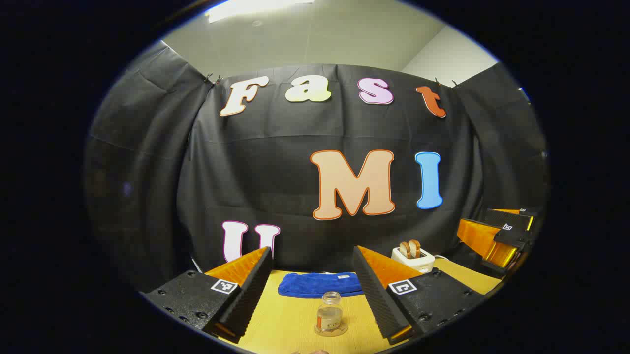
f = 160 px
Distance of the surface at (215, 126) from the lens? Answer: ~710 millimetres
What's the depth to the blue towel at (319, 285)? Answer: ~473 millimetres
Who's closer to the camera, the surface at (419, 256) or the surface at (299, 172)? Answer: The surface at (419, 256)
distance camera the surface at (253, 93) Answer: ~772 millimetres
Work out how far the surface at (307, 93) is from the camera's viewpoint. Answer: ~723 millimetres
